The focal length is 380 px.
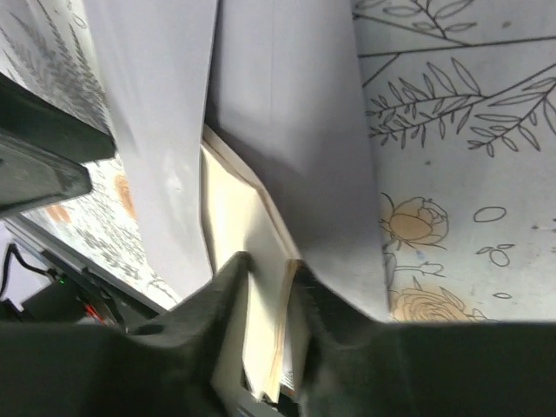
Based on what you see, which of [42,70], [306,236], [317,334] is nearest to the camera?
[317,334]

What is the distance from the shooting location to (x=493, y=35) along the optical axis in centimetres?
8.0

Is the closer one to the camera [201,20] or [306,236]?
[201,20]

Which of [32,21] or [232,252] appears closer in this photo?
[232,252]

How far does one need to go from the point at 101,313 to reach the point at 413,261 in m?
0.442

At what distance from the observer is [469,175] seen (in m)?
0.098

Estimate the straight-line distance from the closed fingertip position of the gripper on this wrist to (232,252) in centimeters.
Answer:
1.8

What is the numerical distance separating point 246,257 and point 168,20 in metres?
0.090

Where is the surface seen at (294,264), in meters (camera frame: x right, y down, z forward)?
(0.005, 0.018, 0.123)

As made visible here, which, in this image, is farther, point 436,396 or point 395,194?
point 395,194

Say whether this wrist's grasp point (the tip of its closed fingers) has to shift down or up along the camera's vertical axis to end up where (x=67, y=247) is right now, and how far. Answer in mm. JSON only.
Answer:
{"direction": "down", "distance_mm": 26}

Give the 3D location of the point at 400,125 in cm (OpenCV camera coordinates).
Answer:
(3.3, -2.2, 10.3)

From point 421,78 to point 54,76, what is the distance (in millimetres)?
217

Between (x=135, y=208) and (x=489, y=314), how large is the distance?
192 mm

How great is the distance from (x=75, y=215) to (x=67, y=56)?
184 millimetres

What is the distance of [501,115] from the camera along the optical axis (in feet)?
0.283

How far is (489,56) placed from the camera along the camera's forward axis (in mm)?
82

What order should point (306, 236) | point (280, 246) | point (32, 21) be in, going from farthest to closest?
1. point (32, 21)
2. point (306, 236)
3. point (280, 246)

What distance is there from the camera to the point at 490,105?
0.285 feet

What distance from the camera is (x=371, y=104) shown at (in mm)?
105

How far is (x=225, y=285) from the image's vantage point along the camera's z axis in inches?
4.13

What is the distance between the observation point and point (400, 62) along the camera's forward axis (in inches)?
3.70

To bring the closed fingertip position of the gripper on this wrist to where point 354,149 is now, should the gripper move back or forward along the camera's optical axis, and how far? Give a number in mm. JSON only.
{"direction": "back", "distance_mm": 34}

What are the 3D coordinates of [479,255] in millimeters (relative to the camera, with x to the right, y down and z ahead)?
(57, 14, 108)

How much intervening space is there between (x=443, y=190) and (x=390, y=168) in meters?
0.016

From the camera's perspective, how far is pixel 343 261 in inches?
5.68

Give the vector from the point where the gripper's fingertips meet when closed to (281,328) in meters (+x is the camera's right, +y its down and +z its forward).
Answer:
(0.006, 0.023, -0.014)
